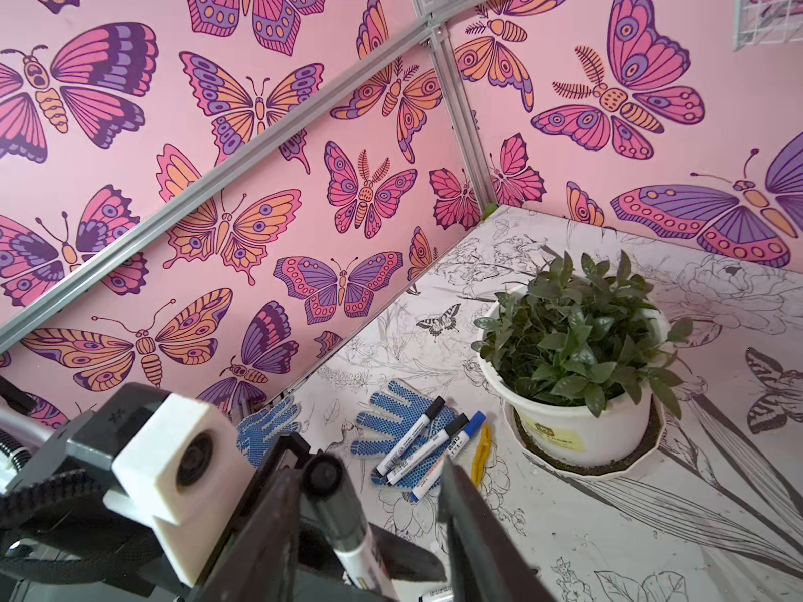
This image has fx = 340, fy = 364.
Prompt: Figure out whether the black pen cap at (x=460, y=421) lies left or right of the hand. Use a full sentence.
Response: To reach the black pen cap at (x=460, y=421), the hand has to go right.

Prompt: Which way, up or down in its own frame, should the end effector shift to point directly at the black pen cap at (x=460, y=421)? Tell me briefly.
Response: Move the gripper down.

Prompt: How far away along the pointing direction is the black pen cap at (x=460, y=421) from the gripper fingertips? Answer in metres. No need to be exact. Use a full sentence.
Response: The remaining forward travel before the fingers are even with the black pen cap at (x=460, y=421) is 0.27 metres.

